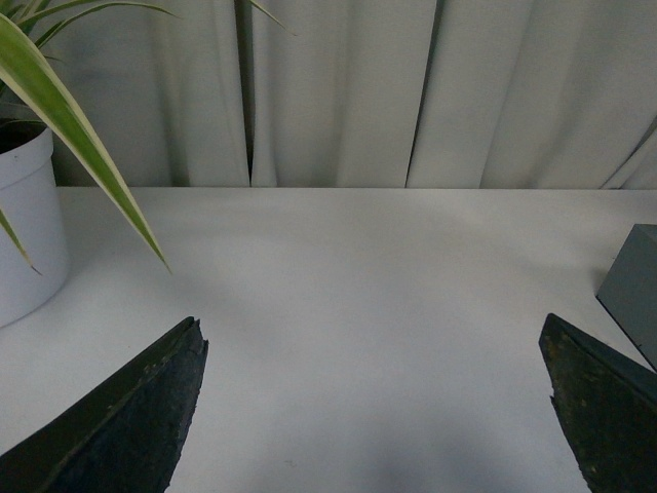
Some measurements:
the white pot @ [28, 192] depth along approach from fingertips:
19.8 centimetres.
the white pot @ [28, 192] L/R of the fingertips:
Left.
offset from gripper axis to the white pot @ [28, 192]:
Left 22.7 centimetres and down 4.3 centimetres.
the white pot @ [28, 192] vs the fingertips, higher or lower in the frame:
Higher.
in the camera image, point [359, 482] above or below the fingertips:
Below.
